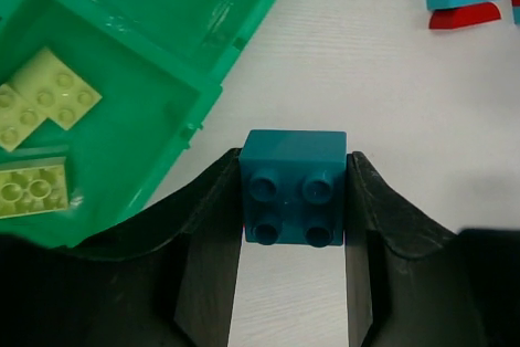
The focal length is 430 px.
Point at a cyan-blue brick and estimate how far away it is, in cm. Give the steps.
Position in the image: (293, 170)
Endpoints: (290, 244), (293, 131)
Size in pixels = sqrt((293 - 290)^2 + (244 - 131)^2) = 113 px
Real size ≈ 3.6 cm
Distance from the camera = focal length * real size / size in pixels = 430 * 3.6 / 113 = 13.7 cm
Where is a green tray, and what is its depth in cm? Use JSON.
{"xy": [150, 12], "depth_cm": 30.8}
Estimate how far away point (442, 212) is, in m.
0.46
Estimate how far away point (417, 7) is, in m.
0.41
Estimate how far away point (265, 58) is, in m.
0.35
